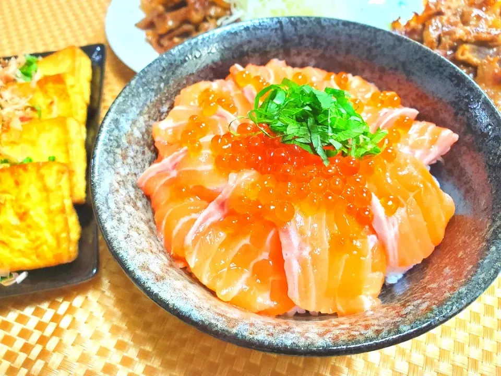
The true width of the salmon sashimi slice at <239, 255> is 2 inches.
